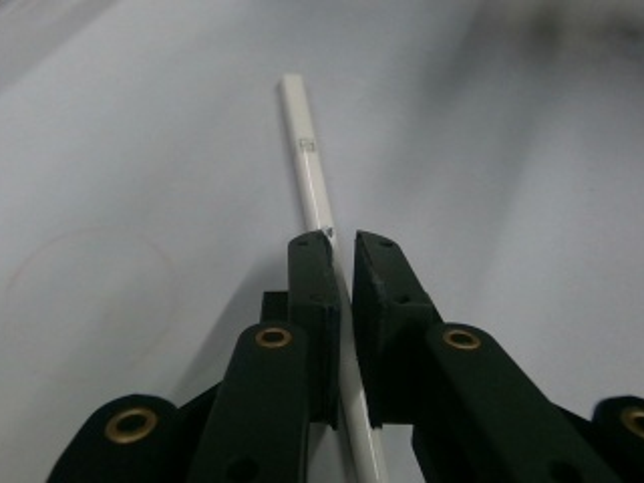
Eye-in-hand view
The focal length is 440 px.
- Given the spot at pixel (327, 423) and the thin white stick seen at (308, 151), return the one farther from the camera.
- The thin white stick seen at (308, 151)
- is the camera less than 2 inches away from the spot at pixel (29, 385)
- No
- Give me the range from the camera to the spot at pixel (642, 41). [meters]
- 0.195 meters
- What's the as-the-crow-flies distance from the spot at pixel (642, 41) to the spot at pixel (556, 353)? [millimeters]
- 159 millimeters
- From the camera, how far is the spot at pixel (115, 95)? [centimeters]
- 13.5 centimeters
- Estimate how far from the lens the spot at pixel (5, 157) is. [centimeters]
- 11.8 centimeters
